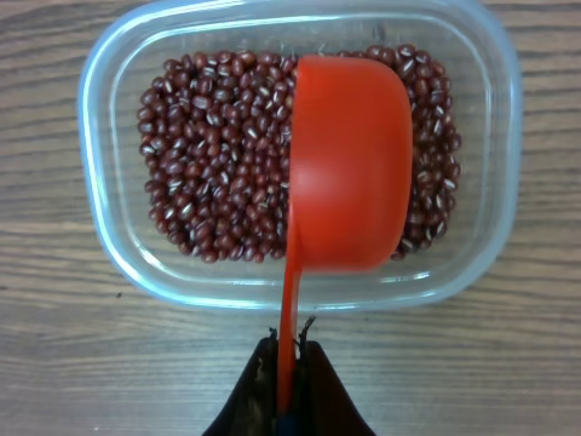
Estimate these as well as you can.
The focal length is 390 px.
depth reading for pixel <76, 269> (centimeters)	24.1
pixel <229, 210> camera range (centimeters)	16.7
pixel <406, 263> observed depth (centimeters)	17.1
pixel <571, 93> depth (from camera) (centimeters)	19.3
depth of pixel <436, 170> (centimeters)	16.6
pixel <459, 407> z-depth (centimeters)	23.6
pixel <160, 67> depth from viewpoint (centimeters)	15.8
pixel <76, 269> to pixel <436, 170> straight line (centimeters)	21.3
